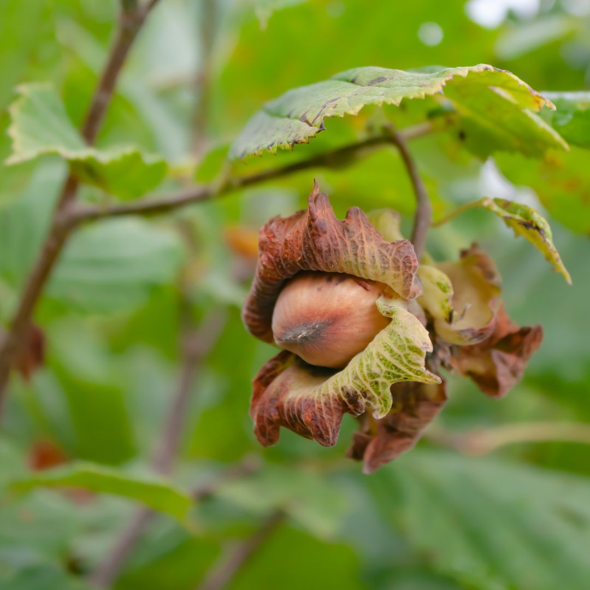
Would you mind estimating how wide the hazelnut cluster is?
~4 cm
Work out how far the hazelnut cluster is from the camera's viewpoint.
~16 cm
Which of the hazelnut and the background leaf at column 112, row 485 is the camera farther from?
The background leaf
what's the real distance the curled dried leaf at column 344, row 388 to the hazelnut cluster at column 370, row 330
~1 cm
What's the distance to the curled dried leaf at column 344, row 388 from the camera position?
~16 cm
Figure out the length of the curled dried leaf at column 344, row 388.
~3 cm
